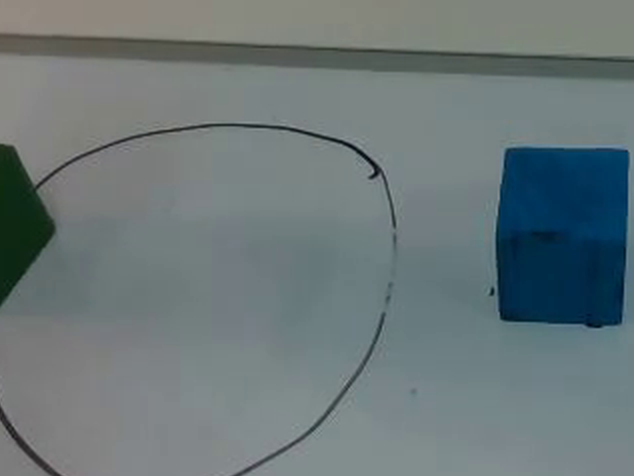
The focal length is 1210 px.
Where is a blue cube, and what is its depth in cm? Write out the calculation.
Position in the image: (565, 199)
Edges: (562, 149), (562, 323)
Apparent size = 323 - 149 = 174 px
Real size ≈ 6.7 cm
Depth = focal length * real size / apparent size = 1210 * 6.7 / 174 = 46.6 cm
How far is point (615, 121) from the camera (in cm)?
55.0
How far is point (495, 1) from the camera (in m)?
0.622
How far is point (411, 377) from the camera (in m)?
0.462
